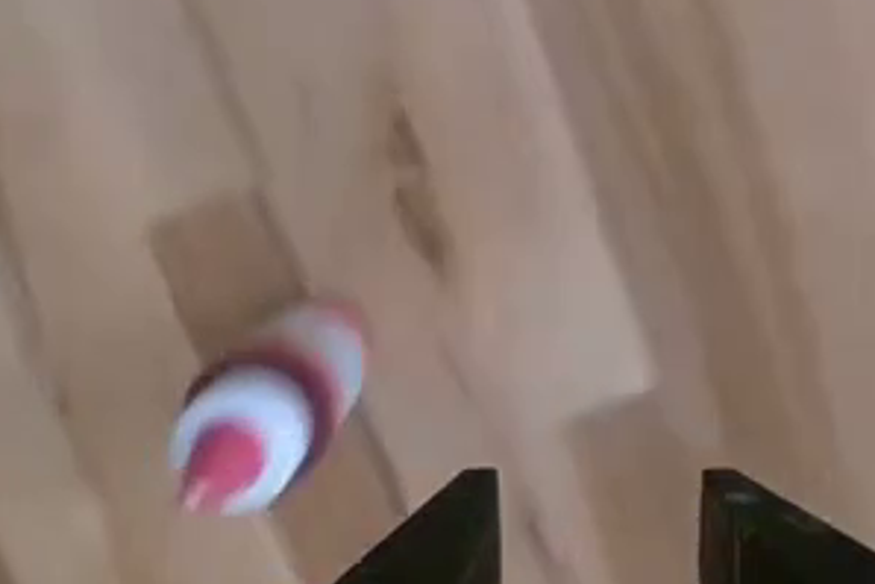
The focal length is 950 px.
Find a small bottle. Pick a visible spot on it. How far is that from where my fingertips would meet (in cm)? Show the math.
Where the fingertips would meet: at (608, 505), depth ≈ 10.9 cm
Small bottle: at (271, 400), depth ≈ 20.7 cm
Ahead = object depth - fingertip depth = 20.7 - 10.9 = 9.8 cm
Right of the fingertips ≈ -6.4 cm
Down from the fingertips ≈ -0.6 cm
Straight-line distance = sqrt(ahead^2 + right^2 + down^2) = sqrt(9.8^2 + (-6.4)^2 + (-0.6)^2) = 11.7 cm
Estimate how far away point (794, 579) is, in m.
0.08
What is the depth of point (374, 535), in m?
0.31
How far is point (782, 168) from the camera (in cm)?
28.5
